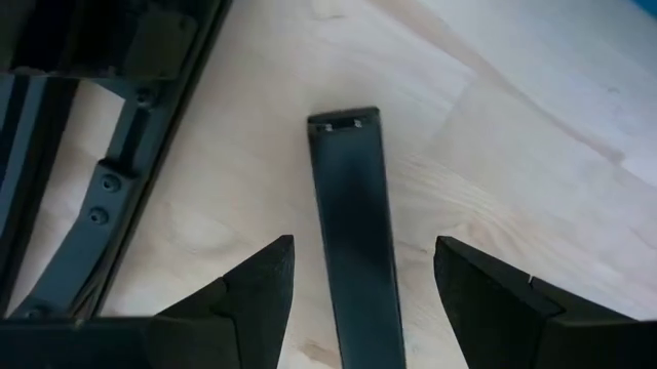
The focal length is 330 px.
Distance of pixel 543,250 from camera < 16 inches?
yep
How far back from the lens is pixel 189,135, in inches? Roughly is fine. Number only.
7
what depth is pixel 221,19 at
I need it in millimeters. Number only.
128
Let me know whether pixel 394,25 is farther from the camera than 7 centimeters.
yep
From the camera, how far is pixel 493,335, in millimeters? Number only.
74
